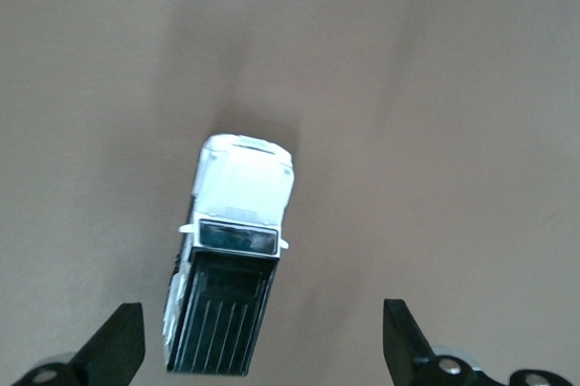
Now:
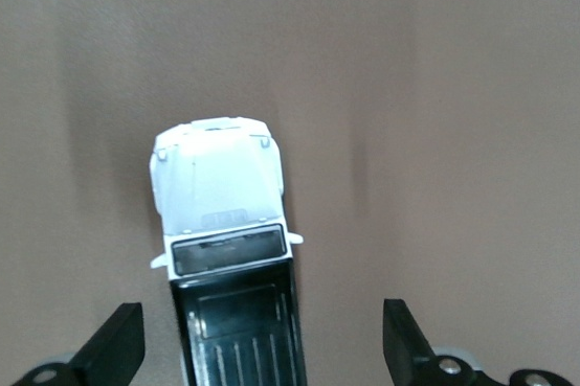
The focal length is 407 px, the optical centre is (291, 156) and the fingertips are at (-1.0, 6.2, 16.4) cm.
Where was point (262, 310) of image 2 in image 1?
[247, 286]
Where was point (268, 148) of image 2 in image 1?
[288, 174]
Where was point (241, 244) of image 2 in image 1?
[246, 235]
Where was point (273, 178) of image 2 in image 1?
[283, 197]
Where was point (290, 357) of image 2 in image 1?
[253, 322]
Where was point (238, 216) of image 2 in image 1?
[250, 215]
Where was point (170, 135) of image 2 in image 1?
[222, 140]
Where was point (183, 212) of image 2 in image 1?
[215, 200]
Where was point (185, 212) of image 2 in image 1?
[216, 201]
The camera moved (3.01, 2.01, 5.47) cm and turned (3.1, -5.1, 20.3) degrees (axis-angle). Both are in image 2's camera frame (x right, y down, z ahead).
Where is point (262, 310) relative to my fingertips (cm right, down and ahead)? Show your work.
Match in image 1: (247, 286)
Lens distortion: small
Without the rotation = (247, 286) rotated by (-3.1, 5.1, -20.3) degrees = (335, 311)
Shift in x = 335 - 262 = 73 px
Pixels from centre = 335 - 291 = 44 px
Depth = (focal length * move right - pixels from centre * move ahead) / shift = (407 * 3.01 - 44 * 5.47) / 73 = (1225.07 - 240.68) / 73 = 984.39 / 73 = 13.5 cm
Right of the camera = (x - centre x) * depth / focal length = (262 - 291) * 13.5 / 407 = -1.0 cm
Down from the camera = (y - centre y) * depth / focal length = (310 - 156) * 13.5 / 407 = 5.1 cm
Offset = (right, down, depth) - fingertips = (-1.0, 5.1, 13.5) - (-1.0, 6.2, 16.4) = (0.0, -1.1, -2.9) cm
Between the fingers? maybe
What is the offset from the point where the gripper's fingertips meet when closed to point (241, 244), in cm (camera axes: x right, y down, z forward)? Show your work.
Match in image 1: (246, 235)
Lens distortion: small
Without the rotation = (246, 235) rotated by (-3.1, 5.1, -20.3) degrees = (316, 262)
Shift in x = 316 - 241 = 75 px
Pixels from centre = 316 - 291 = 25 px
Depth = (focal length * move right - pixels from centre * move ahead) / shift = (407 * 3.01 - 25 * 5.47) / 75 = (1225.07 - 136.75) / 75 = 1088.32 / 75 = 14.5 cm
Right of the camera = (x - centre x) * depth / focal length = (241 - 291) * 14.5 / 407 = -1.8 cm
Down from the camera = (y - centre y) * depth / focal length = (244 - 156) * 14.5 / 407 = 3.1 cm
Offset = (right, down, depth) - fingertips = (-1.8, 3.1, 14.5) - (-1.0, 6.2, 16.4) = (-0.8, -3.1, -1.9) cm
Between the fingers? no
